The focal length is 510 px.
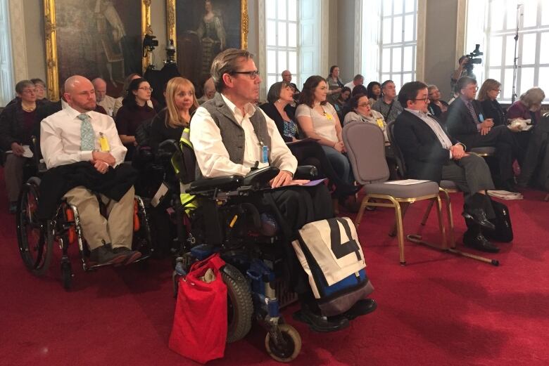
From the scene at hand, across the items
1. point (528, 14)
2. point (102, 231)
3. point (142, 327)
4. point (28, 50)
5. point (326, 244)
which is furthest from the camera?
point (528, 14)

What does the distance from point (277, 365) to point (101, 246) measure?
138cm

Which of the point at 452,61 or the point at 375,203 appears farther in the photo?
the point at 452,61

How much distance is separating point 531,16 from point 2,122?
9078mm

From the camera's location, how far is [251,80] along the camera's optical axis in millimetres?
2424

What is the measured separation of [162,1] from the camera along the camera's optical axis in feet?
28.2

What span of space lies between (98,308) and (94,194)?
68 cm

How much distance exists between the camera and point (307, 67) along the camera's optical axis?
1149cm

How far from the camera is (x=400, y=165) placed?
3750mm

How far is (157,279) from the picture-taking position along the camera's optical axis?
3096mm

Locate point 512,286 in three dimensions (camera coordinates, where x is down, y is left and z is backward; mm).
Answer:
(589, -1342, -2891)

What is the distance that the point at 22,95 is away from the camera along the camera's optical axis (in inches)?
207

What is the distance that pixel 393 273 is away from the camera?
3.13 meters

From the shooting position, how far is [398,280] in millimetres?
3006

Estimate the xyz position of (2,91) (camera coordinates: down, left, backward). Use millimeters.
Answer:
(-1320, 3924, -7379)

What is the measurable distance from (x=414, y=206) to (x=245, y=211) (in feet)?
10.7

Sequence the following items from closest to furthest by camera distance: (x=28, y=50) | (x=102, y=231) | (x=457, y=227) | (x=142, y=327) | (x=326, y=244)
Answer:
(x=326, y=244) < (x=142, y=327) < (x=102, y=231) < (x=457, y=227) < (x=28, y=50)

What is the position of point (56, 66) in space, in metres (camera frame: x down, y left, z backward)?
(-1.68, 3.14, -7.37)

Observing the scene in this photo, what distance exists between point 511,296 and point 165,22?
748 centimetres

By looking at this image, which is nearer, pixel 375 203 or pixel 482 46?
pixel 375 203

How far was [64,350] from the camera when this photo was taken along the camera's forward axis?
2.21 m

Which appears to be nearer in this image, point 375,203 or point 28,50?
point 375,203

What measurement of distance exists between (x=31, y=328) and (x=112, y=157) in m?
1.06
